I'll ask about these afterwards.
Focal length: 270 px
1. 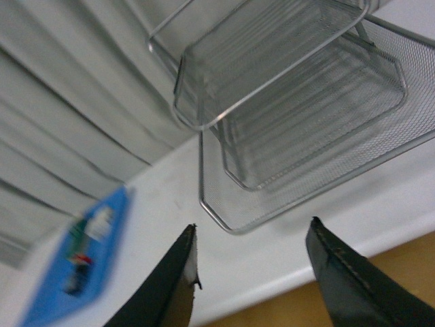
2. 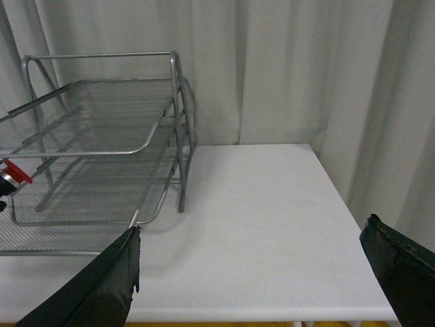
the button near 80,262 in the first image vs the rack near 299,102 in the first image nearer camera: The rack.
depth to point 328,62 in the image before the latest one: 534 mm.
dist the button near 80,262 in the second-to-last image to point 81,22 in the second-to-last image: 531 mm.
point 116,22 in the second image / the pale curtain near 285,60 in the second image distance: 389 mm.
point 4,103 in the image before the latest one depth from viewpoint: 608 mm.
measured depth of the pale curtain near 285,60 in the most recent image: 632 mm.
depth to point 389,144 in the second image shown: 690 mm.
